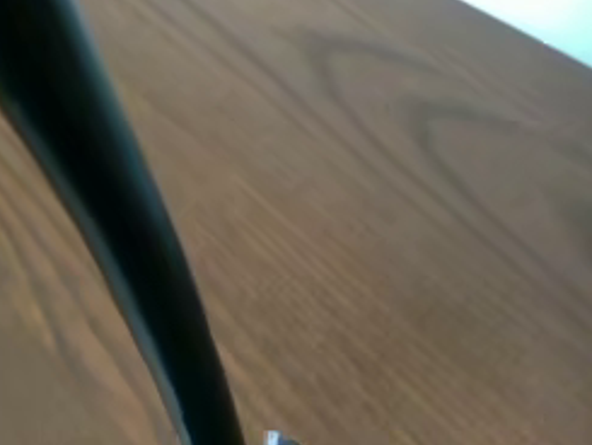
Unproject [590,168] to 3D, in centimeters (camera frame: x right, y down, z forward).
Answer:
(16.2, -3.0, 45.0)

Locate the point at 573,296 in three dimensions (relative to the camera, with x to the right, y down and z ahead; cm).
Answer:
(13.6, 3.7, 39.9)

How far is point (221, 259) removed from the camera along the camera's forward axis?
0.415 metres

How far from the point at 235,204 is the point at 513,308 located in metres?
0.156

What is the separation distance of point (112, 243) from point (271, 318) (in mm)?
337

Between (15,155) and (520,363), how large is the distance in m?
0.308

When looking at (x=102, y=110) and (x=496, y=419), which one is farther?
(x=496, y=419)

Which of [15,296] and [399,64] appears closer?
[15,296]

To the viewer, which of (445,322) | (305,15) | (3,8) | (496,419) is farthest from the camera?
(305,15)

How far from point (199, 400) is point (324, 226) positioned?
1.180 ft

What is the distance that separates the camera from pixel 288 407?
0.361m

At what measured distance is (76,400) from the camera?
0.364 m

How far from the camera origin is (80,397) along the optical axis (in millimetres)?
365

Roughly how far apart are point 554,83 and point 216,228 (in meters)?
0.228

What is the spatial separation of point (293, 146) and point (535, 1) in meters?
0.181

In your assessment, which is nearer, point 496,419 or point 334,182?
point 496,419

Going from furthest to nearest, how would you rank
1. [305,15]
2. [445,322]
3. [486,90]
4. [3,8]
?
[305,15] → [486,90] → [445,322] → [3,8]

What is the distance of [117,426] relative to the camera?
0.355m

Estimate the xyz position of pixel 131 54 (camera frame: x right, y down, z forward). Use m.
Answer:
(-0.111, -0.113, 0.522)

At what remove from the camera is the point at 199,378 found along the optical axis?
6.8 cm

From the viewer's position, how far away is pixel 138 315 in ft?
0.206

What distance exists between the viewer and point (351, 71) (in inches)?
19.92

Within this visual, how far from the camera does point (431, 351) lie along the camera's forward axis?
0.380 meters
